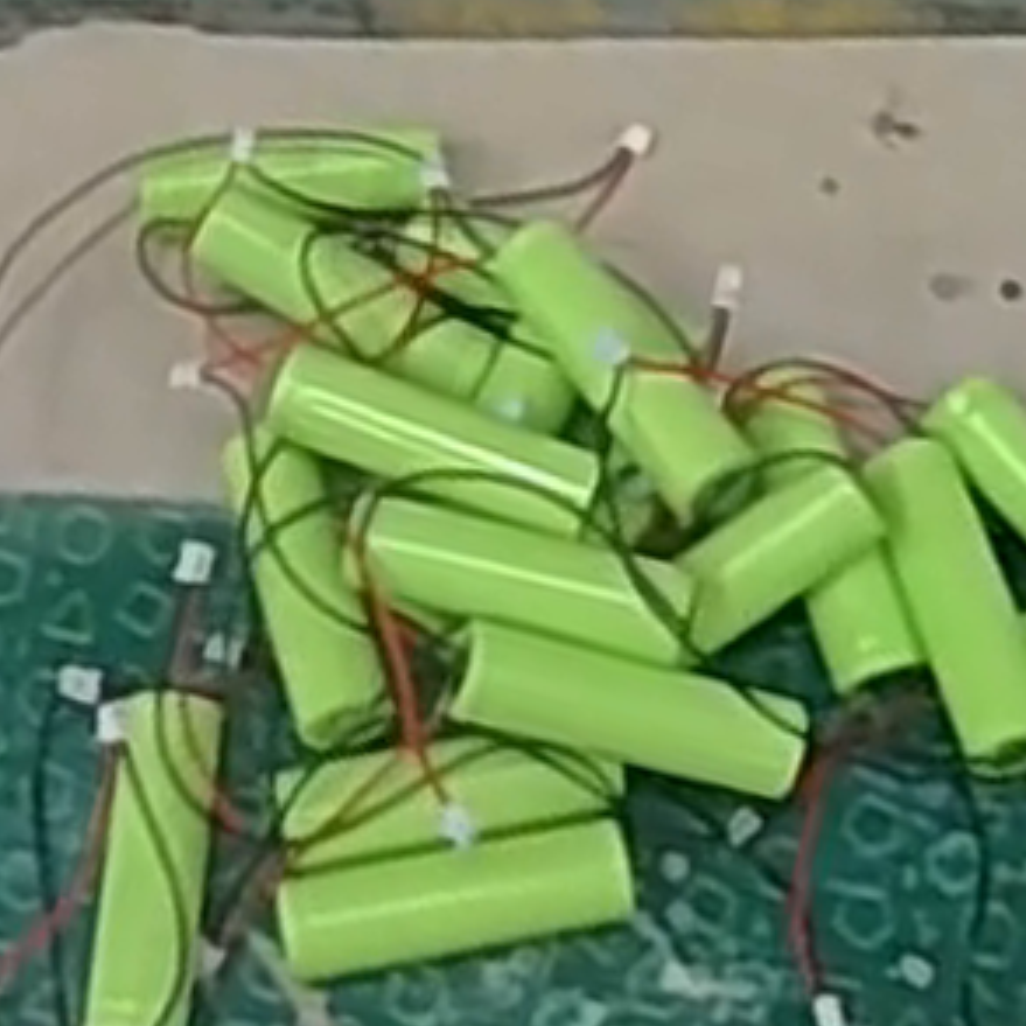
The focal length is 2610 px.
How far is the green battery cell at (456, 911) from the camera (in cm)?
36.4
